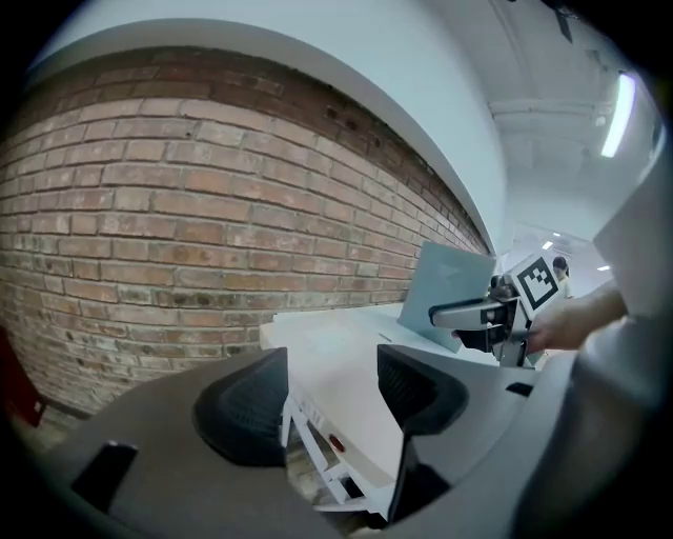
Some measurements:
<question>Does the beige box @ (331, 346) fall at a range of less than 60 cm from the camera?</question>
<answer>Yes</answer>
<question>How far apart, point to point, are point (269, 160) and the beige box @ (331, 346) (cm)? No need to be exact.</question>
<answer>Approx. 46 cm</answer>
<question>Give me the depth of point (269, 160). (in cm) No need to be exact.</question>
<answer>Approx. 33 cm</answer>
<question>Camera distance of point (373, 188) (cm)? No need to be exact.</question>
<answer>Approx. 51 cm</answer>
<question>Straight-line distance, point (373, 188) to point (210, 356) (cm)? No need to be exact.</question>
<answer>Approx. 77 cm</answer>
